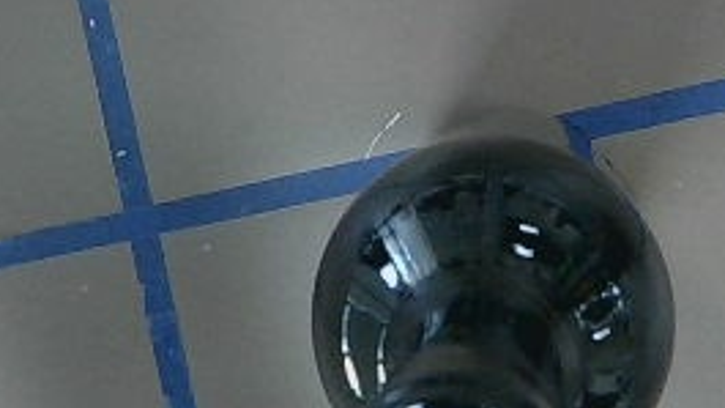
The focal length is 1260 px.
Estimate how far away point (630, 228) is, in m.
0.246
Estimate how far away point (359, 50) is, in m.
0.401
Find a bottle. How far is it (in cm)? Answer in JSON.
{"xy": [540, 308], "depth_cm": 22.2}
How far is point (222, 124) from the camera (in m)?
0.407
